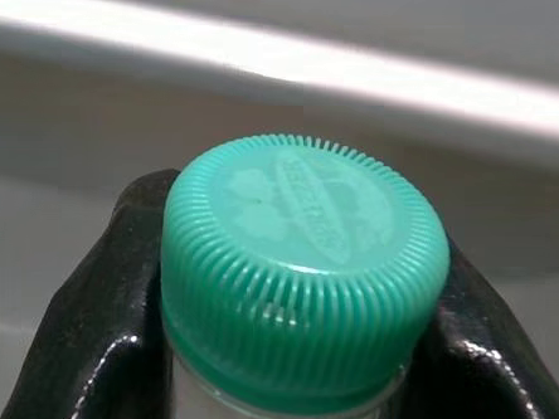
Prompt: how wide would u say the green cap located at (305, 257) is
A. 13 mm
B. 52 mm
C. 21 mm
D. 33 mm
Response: D

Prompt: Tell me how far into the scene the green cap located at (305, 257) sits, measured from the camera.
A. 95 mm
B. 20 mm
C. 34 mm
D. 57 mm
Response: D

